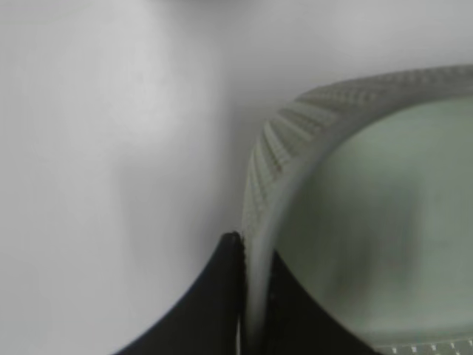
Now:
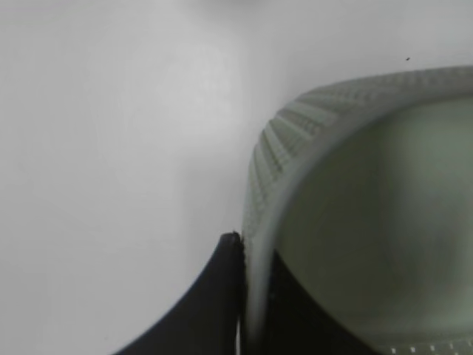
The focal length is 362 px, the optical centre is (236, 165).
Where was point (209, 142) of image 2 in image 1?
[194, 180]
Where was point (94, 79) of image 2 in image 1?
[62, 117]
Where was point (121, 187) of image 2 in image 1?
[96, 233]
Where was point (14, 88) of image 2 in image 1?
out of view
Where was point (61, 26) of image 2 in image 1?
[19, 58]
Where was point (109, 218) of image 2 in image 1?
[83, 268]
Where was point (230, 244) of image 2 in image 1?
on the gripper
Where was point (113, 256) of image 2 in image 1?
[88, 307]
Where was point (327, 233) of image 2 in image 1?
[330, 279]
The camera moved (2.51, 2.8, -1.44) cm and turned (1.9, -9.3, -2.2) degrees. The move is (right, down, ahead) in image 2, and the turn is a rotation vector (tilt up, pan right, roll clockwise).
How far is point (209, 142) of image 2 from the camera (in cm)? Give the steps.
Match in image 1: (194, 180)
Lens distortion: small
With the camera's turn undone = (194, 180) rotated by (-1.9, 9.3, 2.2) degrees = (252, 191)
Shift in y = 191 - 142 = 49 px
Pixels from centre = 191 - 165 = 26 px
Depth = (focal length · move down - pixels from centre · move ahead) / shift = (362 · 2.8 - 26 · (-1.44)) / 49 = (1013.6 - (-37.44)) / 49 = 1051.04 / 49 = 21.4 cm
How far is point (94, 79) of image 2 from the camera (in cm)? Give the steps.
Match in image 1: (62, 117)
Lens distortion: small
With the camera's turn undone = (62, 117) rotated by (-1.9, 9.3, 2.2) degrees = (132, 127)
Shift in y = 127 - 79 = 48 px
Pixels from centre = 127 - 165 = -38 px
Depth = (focal length · move down - pixels from centre · move ahead) / shift = (362 · 2.8 - (-38) · (-1.44)) / 48 = (1013.6 - 54.72) / 48 = 958.88 / 48 = 20.0 cm
